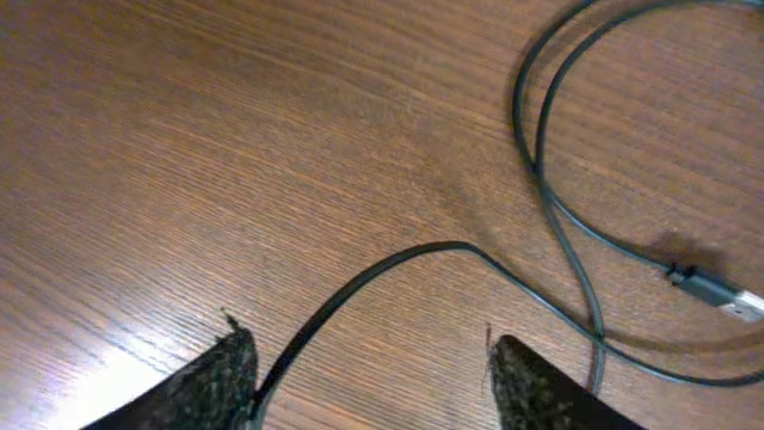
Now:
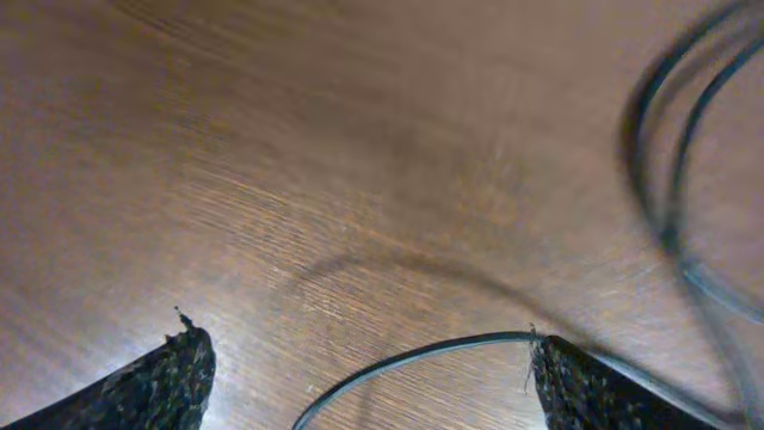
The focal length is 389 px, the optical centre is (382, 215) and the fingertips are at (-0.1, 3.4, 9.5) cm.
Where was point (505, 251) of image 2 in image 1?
[414, 191]
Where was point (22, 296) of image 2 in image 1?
out of view
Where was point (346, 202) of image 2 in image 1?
[281, 150]
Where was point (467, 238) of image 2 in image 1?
[381, 180]
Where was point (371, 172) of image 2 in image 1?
[303, 124]
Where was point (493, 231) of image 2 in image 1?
[404, 174]
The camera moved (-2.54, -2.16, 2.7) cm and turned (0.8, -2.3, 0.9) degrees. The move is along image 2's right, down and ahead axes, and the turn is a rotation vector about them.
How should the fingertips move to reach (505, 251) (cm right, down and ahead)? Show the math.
Match in image 1: (414, 191)
Lens distortion: small
With the camera's turn undone = (414, 191) rotated by (-0.8, 2.3, -0.9) degrees = (429, 196)
Disparity in x = 429 - 505 = -76 px
Pixels from centre = 429 - 382 = 47 px
Depth = (focal length * move right - pixels from centre * move ahead) / disparity = (389 * (-2.54) - 47 * 2.7) / (-76) = (-988.06 - 126.9) / (-76) = -1114.96 / (-76) = 14.7 cm
Right of the camera = (x - centre x) * depth / focal length = (505 - 382) * 14.7 / 389 = 4.6 cm
Down from the camera = (y - centre y) * depth / focal length = (251 - 215) * 14.7 / 389 = 1.4 cm
Offset = (right, down, depth) - fingertips = (4.6, 1.4, 14.7) - (-0.1, 3.4, 9.5) = (4.7, -2.0, 5.2) cm
Between the fingers? no
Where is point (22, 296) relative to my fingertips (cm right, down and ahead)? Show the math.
Match in image 1: out of view, so can't triangulate
Depth: about 17.6 cm
Right of the camera: about -16.5 cm
Down from the camera: about 3.7 cm
Offset = (right, down, depth) - fingertips = (-16.5, 3.7, 17.6) - (-0.1, 3.4, 9.5) = (-16.4, 0.3, 8.1) cm
Between the fingers? no
